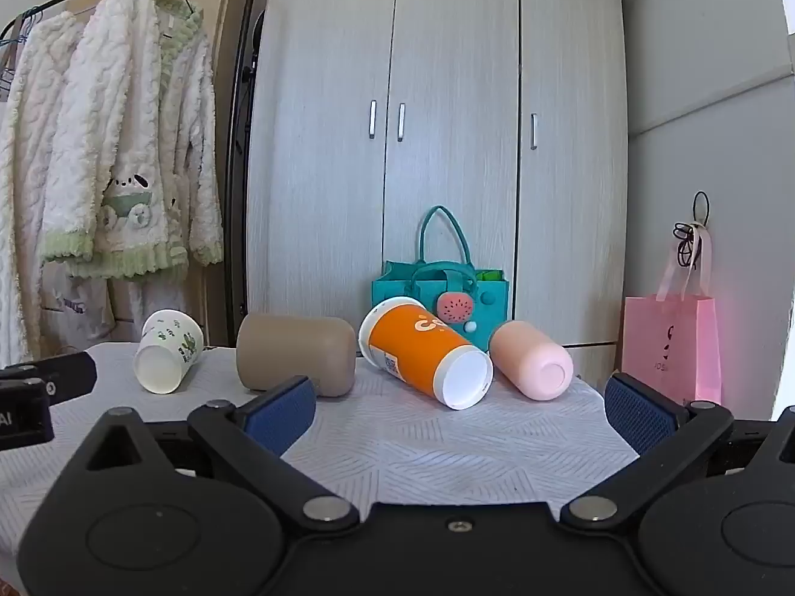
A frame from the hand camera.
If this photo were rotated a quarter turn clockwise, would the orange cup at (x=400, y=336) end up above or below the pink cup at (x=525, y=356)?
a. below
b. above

b. above

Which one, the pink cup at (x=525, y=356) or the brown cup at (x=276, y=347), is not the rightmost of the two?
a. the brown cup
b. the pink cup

a. the brown cup

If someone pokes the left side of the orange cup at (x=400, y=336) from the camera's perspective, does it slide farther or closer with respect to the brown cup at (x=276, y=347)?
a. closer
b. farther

b. farther

